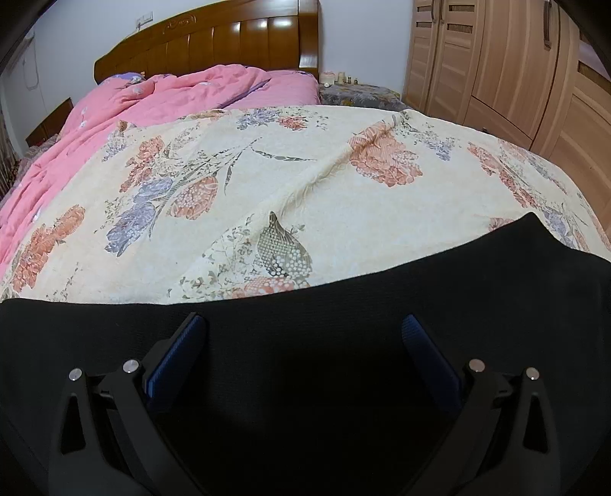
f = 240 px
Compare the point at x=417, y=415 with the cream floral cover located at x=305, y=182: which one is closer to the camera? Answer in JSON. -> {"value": "point at x=417, y=415"}
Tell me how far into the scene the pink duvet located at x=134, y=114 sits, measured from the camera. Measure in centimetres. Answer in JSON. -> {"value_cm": 55.4}
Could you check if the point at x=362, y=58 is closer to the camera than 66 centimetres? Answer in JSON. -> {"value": false}
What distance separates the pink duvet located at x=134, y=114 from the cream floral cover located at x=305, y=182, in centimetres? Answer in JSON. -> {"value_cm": 83.1}
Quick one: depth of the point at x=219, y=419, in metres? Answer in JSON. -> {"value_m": 0.081}
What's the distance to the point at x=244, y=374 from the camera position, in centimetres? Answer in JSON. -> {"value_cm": 9.3}
